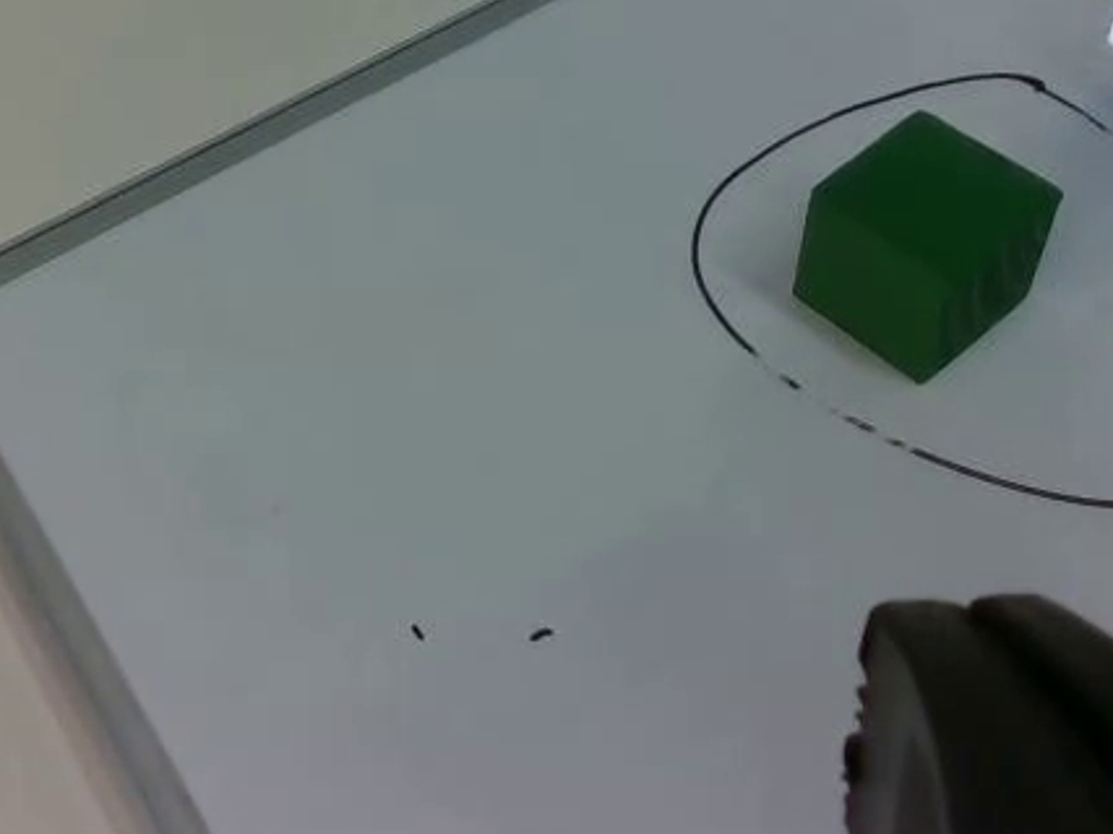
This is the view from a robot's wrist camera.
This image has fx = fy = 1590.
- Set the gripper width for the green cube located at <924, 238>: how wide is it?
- Approximately 7.0 centimeters.
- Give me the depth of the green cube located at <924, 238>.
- Approximately 44.9 centimeters.
